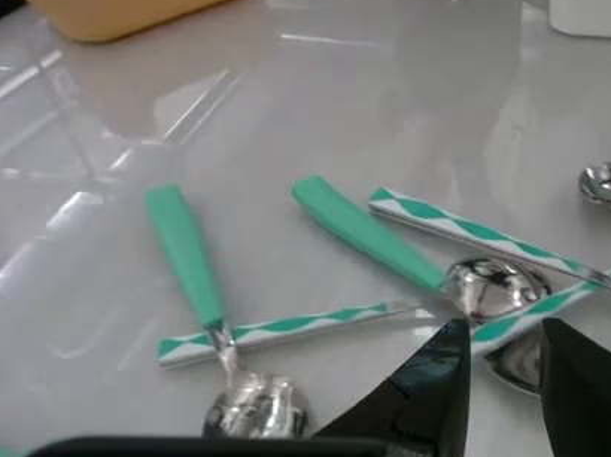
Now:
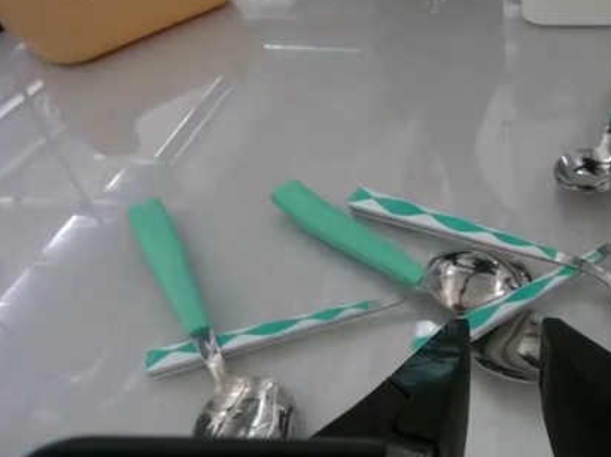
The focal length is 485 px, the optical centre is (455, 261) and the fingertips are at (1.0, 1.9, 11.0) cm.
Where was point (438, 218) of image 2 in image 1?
[459, 224]
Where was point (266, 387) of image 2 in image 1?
[280, 386]
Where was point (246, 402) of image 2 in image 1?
[259, 400]
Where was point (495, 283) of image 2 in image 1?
[513, 293]
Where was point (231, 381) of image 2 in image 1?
[244, 376]
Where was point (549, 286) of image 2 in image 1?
[570, 300]
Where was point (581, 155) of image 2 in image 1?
[607, 169]
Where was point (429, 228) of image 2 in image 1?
[451, 233]
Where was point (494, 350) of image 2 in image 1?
[510, 361]
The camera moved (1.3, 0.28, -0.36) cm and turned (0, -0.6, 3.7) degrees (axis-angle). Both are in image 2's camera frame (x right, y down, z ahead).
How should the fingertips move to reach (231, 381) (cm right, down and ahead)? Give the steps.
In image 1: (244, 376)
Lens distortion: small
Corrected for the turn = (244, 376) rotated by (0, 0.6, -3.7) degrees = (258, 389)
Shift in x = 258 - 231 = 27 px
Pixels from centre = 258 - 455 = -197 px
Depth = (focal length · move right - pixels from centre · move ahead) / shift = (485 · 1.3 - (-197) · (-0.36)) / 27 = (630.5 - 70.92) / 27 = 559.58 / 27 = 20.7 cm
Right of the camera = (x - centre x) · depth / focal length = (231 - 455) · 20.7 / 485 = -9.6 cm
Down from the camera = (y - centre y) · depth / focal length = (381 - 261) · 20.7 / 485 = 5.1 cm
From the fingertips = (right, down, depth) - fingertips = (-9.6, 5.1, 20.7) - (1.0, 1.9, 11.0) = (-10.6, 3.2, 9.7) cm
Between the fingers? no
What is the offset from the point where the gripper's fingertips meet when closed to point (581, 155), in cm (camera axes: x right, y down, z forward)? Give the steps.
In image 1: (607, 169)
Lens distortion: small
Corrected for the turn = (607, 169) rotated by (0, 0.6, -3.7) degrees = (606, 159)
Shift in x = 606 - 581 = 25 px
Pixels from centre = 606 - 455 = 151 px
Depth = (focal length · move right - pixels from centre · move ahead) / shift = (485 · 1.3 - 151 · (-0.36)) / 25 = (630.5 - (-54.36)) / 25 = 684.86 / 25 = 27.4 cm
Right of the camera = (x - centre x) · depth / focal length = (581 - 455) · 27.4 / 485 = 7.1 cm
Down from the camera = (y - centre y) · depth / focal length = (155 - 261) · 27.4 / 485 = -6.0 cm
From the fingertips = (right, down, depth) - fingertips = (7.1, -6.0, 27.4) - (1.0, 1.9, 11.0) = (6.1, -7.9, 16.4) cm
Between the fingers? no
